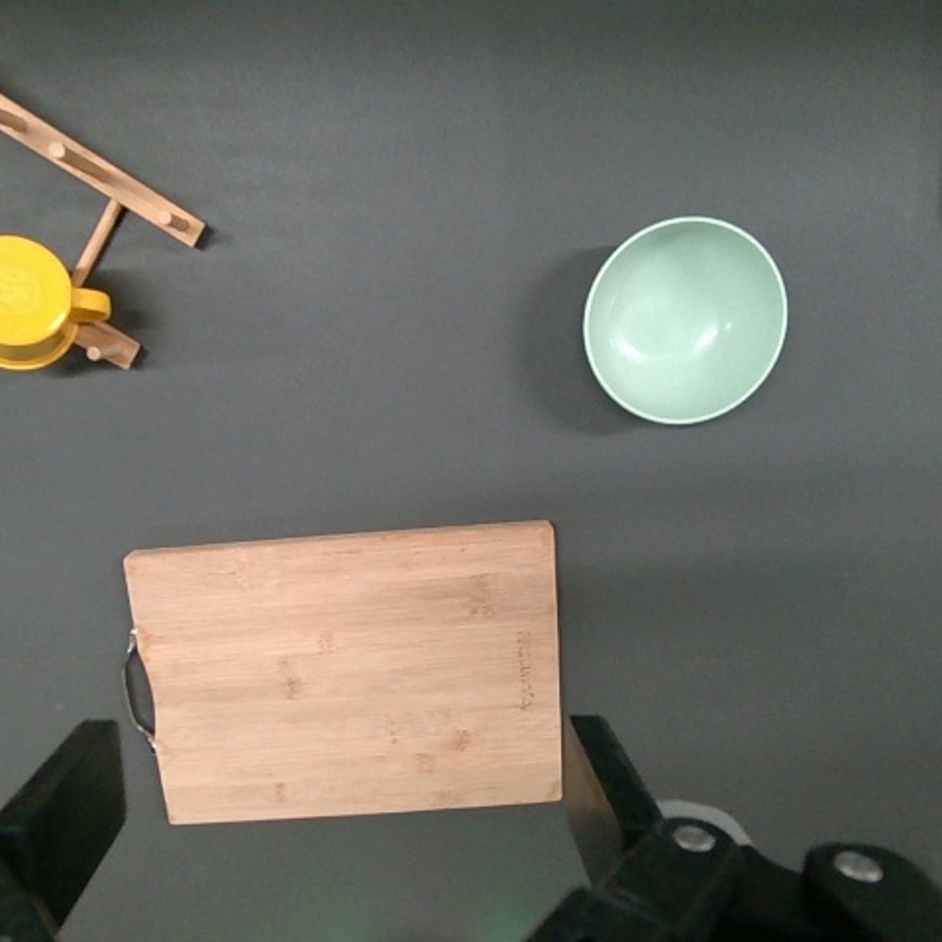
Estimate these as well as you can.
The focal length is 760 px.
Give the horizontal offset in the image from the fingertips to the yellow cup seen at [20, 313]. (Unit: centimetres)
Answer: left: 21.5 cm
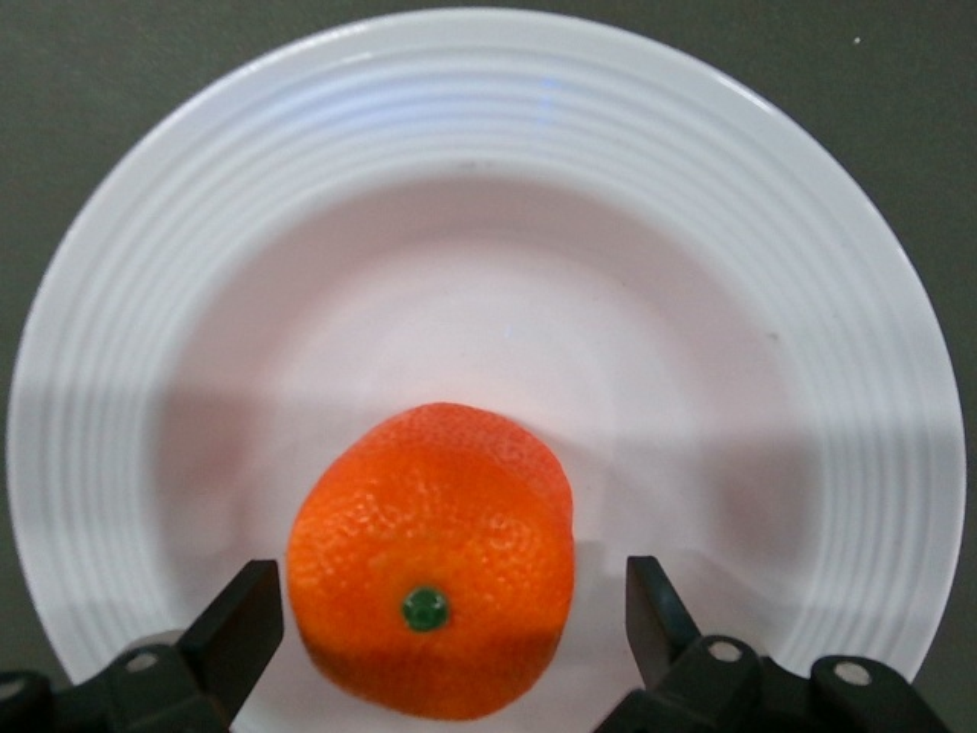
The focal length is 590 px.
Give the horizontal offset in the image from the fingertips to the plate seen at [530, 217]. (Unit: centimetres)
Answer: right: 1.9 cm
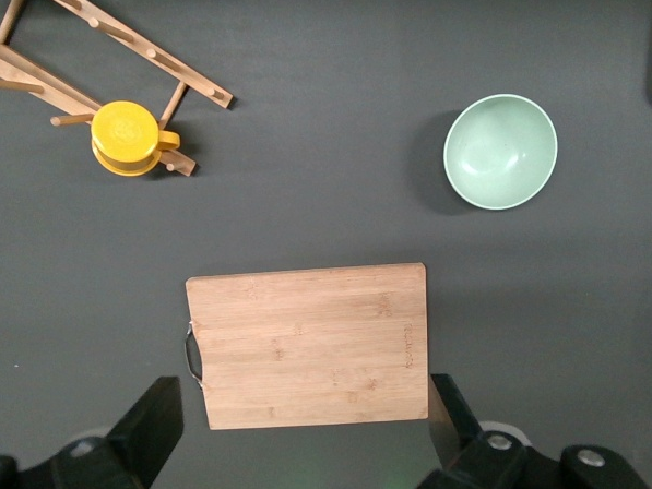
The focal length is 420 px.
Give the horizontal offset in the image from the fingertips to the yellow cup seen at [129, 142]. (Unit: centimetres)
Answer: left: 20.9 cm
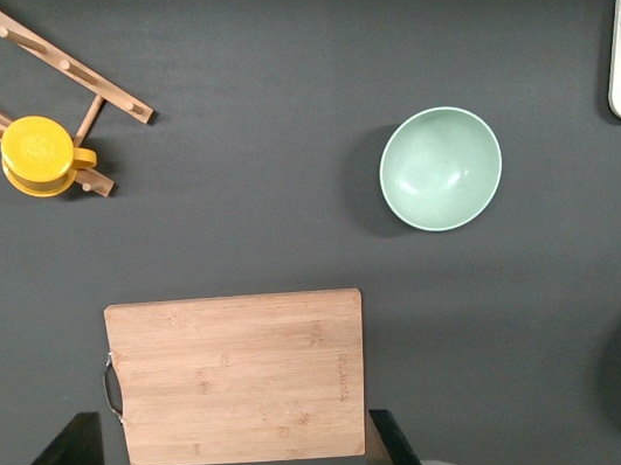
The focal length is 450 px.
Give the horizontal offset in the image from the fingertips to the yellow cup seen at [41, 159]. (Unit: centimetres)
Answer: left: 21.3 cm
